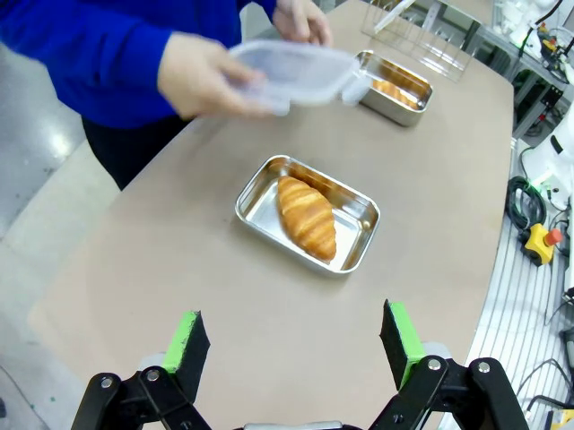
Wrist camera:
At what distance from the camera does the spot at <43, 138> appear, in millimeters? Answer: about 1588mm
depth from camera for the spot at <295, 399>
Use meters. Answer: about 0.376m
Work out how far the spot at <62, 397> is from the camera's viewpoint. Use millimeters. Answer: about 983mm
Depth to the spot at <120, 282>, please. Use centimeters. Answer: about 41.6cm
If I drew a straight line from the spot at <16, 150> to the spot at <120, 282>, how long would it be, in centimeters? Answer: about 193.9cm
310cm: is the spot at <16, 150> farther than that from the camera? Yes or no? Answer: no
